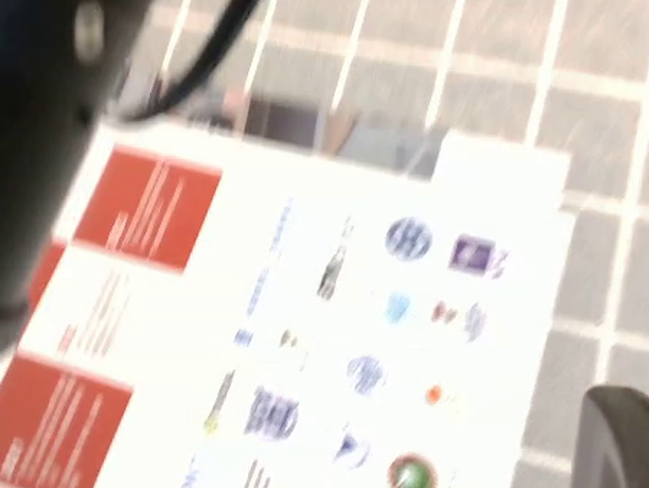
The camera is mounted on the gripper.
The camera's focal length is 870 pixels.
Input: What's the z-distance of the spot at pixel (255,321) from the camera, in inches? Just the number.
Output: 13.1
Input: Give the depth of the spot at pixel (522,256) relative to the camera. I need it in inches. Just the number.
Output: 13.3
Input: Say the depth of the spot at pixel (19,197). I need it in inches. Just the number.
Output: 5.6
